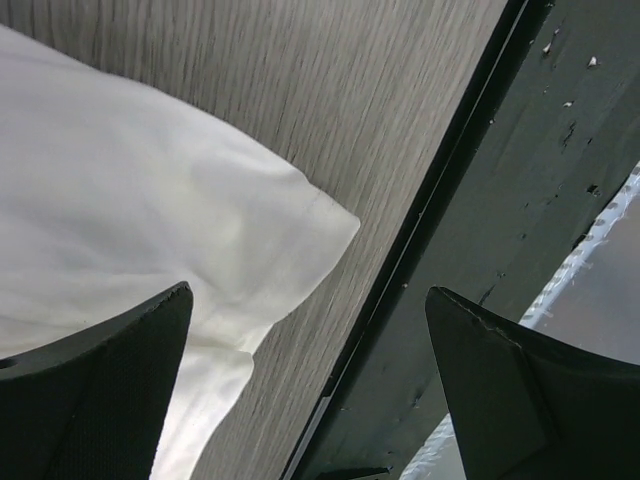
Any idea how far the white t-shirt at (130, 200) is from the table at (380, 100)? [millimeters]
96 mm.

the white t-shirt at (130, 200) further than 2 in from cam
Yes.

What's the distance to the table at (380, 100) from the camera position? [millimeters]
144 mm.

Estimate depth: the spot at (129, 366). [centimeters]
9.7 cm.

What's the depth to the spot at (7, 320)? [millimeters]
144 mm.

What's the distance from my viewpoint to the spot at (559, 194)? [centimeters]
20.1 cm.

